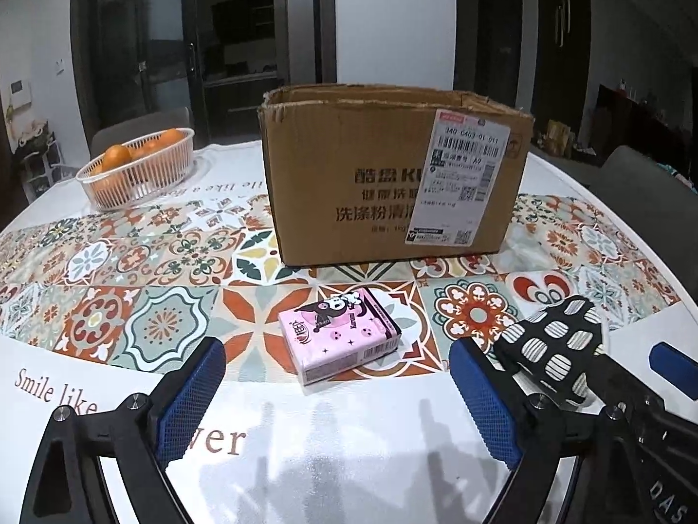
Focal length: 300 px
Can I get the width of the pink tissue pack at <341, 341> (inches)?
2.7
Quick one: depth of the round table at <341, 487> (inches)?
5.2
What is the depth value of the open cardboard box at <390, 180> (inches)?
9.0
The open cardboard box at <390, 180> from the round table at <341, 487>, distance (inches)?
8.5
